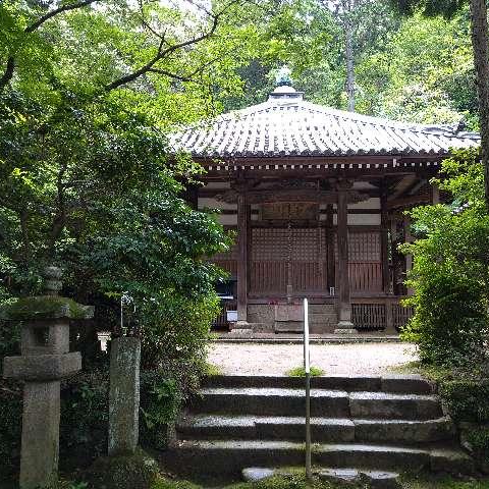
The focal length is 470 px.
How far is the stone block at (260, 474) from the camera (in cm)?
468.0
